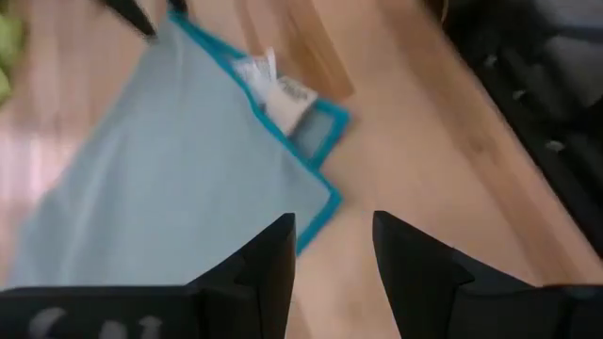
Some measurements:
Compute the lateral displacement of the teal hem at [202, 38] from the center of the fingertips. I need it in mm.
92 to the left
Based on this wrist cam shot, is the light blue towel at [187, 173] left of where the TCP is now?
Yep
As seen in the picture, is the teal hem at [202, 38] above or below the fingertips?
Above
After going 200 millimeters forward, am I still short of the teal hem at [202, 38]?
Nope
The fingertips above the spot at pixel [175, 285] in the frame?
Yep
